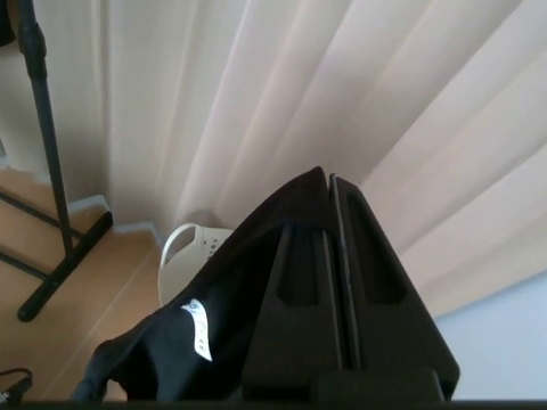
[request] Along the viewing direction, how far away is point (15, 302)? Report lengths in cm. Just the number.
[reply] 113.3
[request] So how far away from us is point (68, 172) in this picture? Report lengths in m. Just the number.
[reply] 1.199
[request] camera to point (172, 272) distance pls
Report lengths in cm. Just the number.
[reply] 104.6
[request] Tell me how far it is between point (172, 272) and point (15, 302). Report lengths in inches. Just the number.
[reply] 19.3
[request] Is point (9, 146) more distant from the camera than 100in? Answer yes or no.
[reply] No.
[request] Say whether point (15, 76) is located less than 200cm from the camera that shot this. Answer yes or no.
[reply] Yes.
